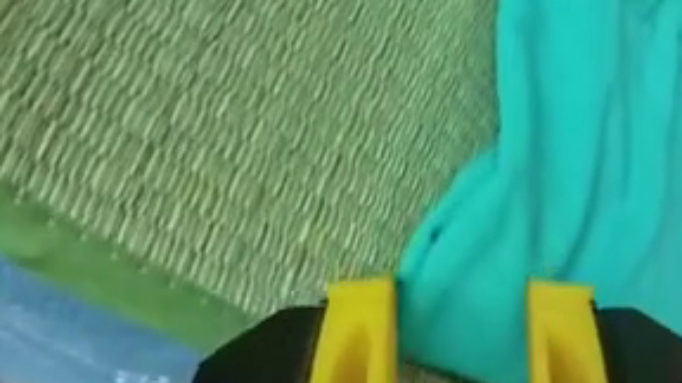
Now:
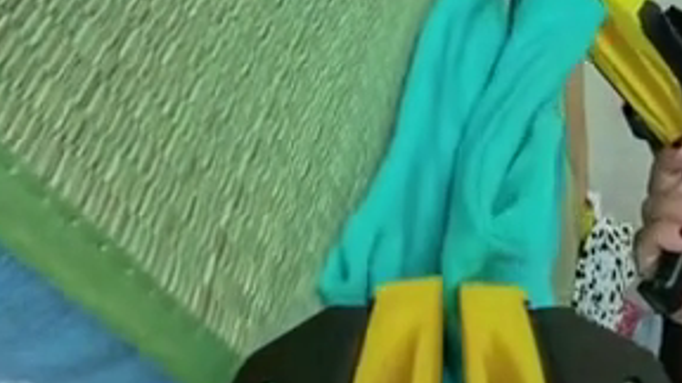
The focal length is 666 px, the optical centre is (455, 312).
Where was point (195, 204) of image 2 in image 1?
[267, 229]
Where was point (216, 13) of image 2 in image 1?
[275, 52]
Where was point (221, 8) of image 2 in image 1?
[280, 46]
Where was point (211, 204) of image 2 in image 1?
[287, 225]
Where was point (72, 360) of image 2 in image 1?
[177, 364]
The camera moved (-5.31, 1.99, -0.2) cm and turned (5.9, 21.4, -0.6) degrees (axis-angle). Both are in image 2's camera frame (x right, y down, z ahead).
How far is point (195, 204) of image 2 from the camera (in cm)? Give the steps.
Same point in image 1: (267, 229)
Lens distortion: too large to triangulate
Estimated depth ≈ 15.7 cm
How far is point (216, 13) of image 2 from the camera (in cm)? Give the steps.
Same point in image 1: (275, 52)
Lens distortion: too large to triangulate
Estimated depth ≈ 15.9 cm
